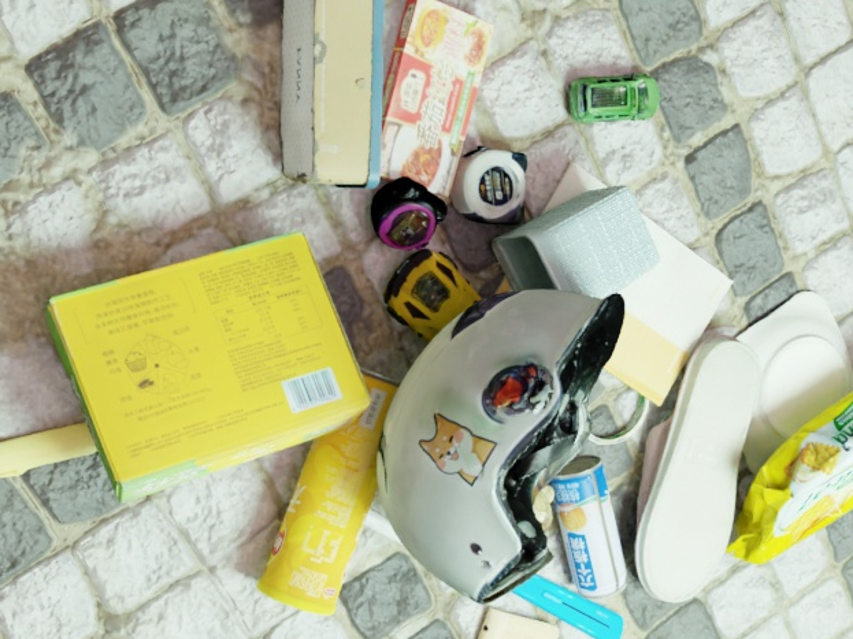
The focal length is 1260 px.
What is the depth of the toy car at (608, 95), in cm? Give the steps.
Endpoints: (568, 101), (659, 95)
Real size ~ 8.4 cm
Size in pixels = sqrt((659 - 568)**2 + (101 - 95)**2) = 91 px
Depth = focal length * real size / size in pixels = 1260 * 8.4 / 91 = 116.3 cm
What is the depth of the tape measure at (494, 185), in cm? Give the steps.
Endpoints: (489, 147), (489, 223)
Real size ~ 6.7 cm
Size in pixels = 223 - 147 = 76 px
Depth = focal length * real size / size in pixels = 1260 * 6.7 / 76 = 111.1 cm
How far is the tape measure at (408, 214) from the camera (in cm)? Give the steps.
Endpoints: (373, 194), (434, 234)
Real size ~ 6.2 cm
Size in pixels = sqrt((434 - 373)**2 + (234 - 194)**2) = 73 px
Depth = focal length * real size / size in pixels = 1260 * 6.2 / 73 = 107.0 cm
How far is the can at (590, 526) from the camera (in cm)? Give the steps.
Endpoints: (574, 458), (605, 597)
Real size ~ 13.8 cm
Size in pixels = sqrt((605 - 574)**2 + (597 - 458)**2) = 142 px
Depth = focal length * real size / size in pixels = 1260 * 13.8 / 142 = 122.5 cm
